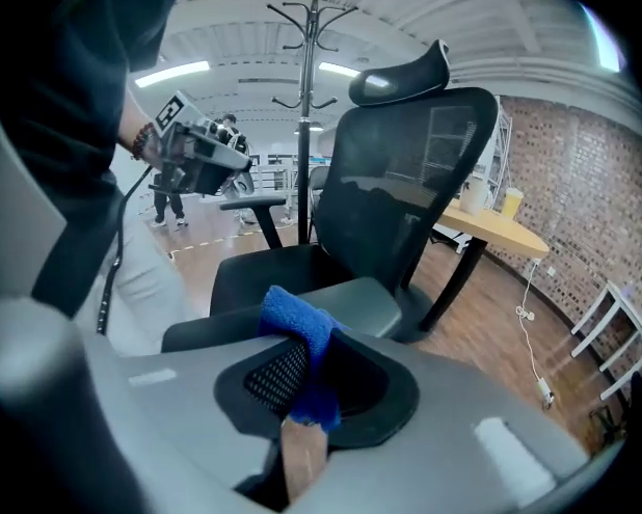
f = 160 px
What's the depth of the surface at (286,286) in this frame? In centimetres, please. Roughly 51.9 cm
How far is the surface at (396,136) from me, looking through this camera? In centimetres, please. Roughly 30.8 cm
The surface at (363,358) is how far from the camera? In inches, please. Roughly 2.9 in
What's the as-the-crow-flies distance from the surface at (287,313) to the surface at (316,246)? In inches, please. Roughly 25.1 in
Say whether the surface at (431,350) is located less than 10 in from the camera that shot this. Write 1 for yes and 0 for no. 0
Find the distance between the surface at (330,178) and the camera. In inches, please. Roughly 21.4 in
